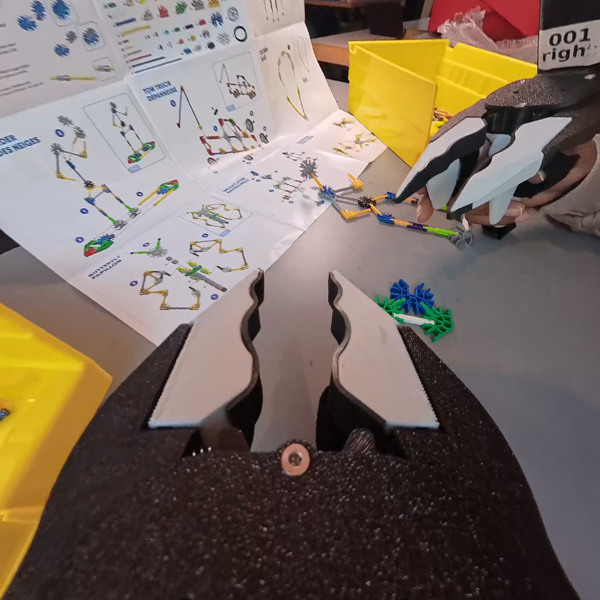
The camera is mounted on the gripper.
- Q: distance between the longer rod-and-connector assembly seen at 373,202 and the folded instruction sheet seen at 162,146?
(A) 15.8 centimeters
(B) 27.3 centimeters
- B
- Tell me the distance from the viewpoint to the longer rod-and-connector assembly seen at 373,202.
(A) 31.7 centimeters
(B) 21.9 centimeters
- A
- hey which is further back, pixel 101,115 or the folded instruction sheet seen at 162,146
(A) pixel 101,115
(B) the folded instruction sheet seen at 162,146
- B
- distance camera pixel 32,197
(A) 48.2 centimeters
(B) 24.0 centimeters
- B
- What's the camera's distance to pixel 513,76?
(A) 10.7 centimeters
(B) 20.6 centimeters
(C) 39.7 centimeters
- C
